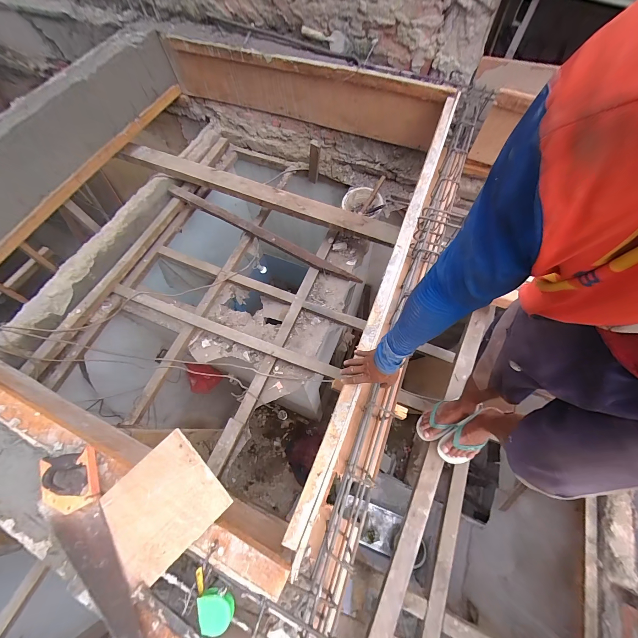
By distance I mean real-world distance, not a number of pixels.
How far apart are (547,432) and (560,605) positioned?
1.144 metres

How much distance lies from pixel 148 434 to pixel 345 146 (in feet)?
6.481

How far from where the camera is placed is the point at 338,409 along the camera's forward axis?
2.316 feet

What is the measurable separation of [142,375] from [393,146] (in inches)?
92.06

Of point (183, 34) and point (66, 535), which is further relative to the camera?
point (183, 34)

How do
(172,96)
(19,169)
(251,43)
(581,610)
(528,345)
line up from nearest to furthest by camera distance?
(528,345)
(581,610)
(19,169)
(251,43)
(172,96)

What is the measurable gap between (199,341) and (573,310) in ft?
5.057

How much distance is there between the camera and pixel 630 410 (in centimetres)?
42.7

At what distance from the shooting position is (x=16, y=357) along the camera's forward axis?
4.237 ft

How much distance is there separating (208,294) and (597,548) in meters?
2.023

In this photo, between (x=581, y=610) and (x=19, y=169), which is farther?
(x=19, y=169)

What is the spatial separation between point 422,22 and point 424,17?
24mm

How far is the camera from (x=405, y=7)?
1.239 m

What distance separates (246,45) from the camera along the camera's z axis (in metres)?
1.480

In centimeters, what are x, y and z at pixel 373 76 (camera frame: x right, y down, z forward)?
(28.3, -125.7, 140.7)

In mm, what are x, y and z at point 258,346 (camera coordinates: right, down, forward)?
(-313, 140, 1400)

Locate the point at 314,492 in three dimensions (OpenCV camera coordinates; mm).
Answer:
(-11, 404, 631)

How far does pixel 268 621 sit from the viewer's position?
68.1 cm

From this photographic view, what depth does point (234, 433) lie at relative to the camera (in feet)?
4.116

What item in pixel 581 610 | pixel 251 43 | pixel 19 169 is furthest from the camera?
pixel 251 43

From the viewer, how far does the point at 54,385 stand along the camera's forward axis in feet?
4.651

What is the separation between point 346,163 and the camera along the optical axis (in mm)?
1820
